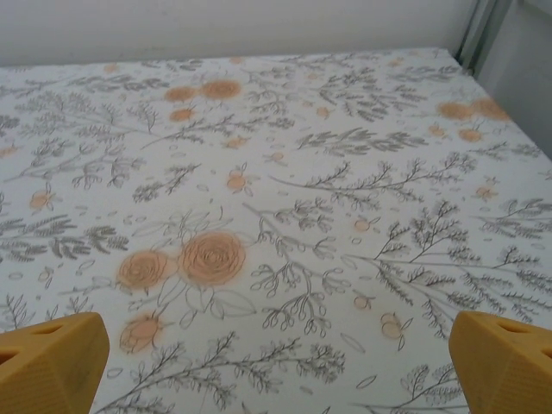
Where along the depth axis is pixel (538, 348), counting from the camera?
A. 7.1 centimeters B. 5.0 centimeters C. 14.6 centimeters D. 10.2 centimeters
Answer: A
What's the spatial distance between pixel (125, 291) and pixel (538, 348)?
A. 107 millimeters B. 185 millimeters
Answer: B
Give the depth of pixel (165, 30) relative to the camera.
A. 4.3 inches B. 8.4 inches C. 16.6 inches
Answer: C
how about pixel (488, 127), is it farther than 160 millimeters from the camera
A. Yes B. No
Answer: A
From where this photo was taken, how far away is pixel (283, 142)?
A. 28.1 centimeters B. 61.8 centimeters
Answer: A
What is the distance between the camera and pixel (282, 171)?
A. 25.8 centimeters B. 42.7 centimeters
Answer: A
